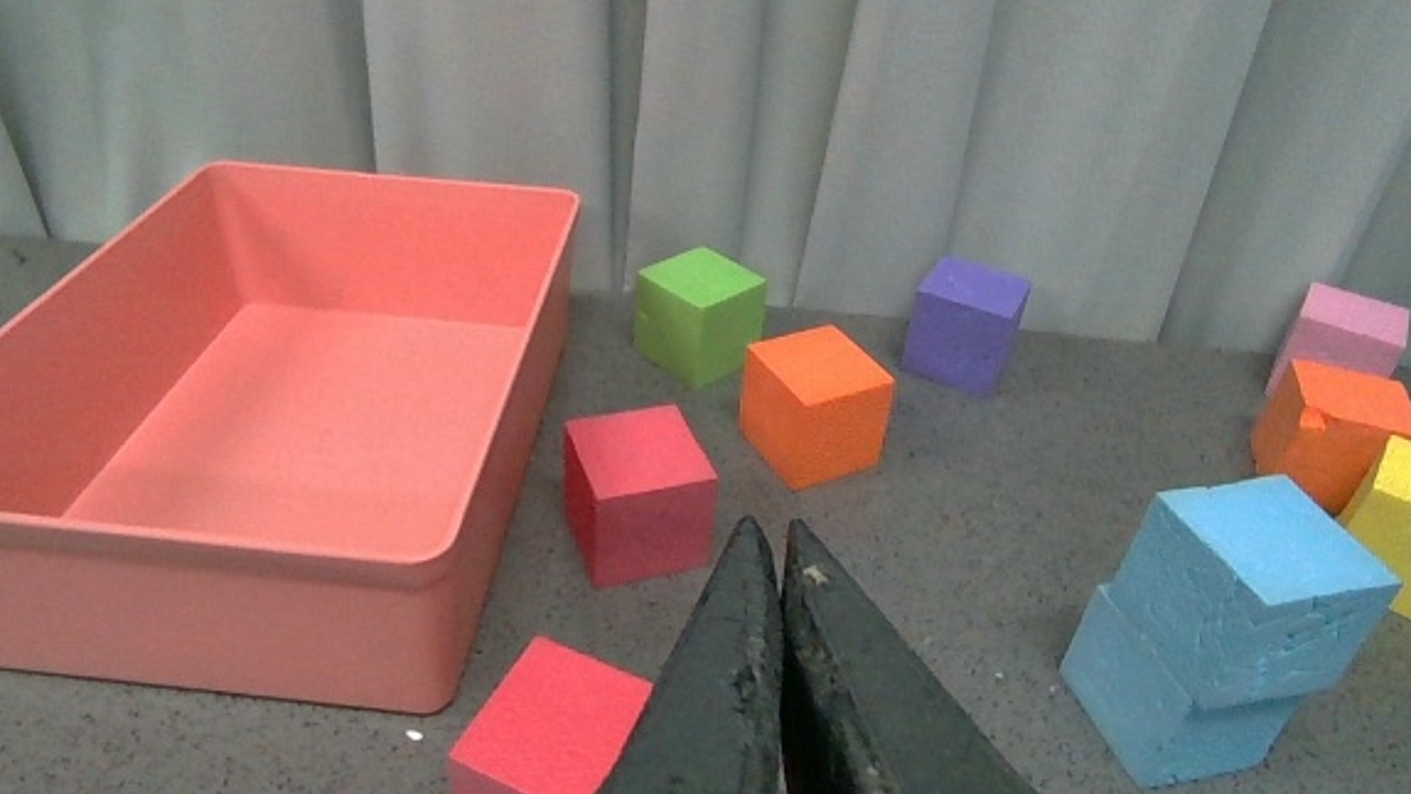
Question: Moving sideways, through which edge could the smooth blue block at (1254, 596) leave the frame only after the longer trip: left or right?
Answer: Left.

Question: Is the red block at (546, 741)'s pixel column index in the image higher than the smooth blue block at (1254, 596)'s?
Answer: No.

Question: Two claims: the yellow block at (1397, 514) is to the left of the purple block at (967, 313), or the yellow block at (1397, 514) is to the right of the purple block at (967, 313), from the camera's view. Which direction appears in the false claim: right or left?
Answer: Left.

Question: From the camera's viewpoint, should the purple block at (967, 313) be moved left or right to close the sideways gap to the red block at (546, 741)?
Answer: Left.

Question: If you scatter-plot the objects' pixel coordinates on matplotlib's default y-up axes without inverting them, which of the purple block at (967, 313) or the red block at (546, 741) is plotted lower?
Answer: The purple block.

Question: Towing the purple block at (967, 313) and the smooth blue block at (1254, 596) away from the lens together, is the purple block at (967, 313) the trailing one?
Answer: No.

